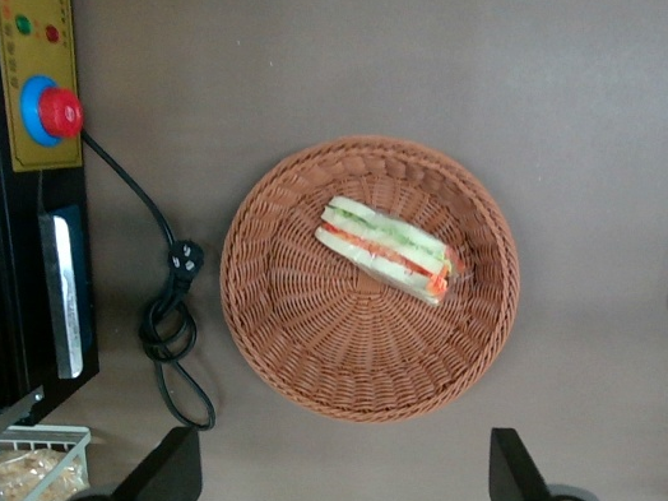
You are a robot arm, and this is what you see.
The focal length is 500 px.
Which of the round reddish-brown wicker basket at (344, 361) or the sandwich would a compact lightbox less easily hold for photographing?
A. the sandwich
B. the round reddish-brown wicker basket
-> B
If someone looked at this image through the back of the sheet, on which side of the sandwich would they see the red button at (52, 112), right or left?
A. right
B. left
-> A
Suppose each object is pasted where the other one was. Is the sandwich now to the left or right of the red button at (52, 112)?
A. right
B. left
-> B
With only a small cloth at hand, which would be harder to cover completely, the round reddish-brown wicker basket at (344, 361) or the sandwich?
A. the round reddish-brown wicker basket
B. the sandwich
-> A
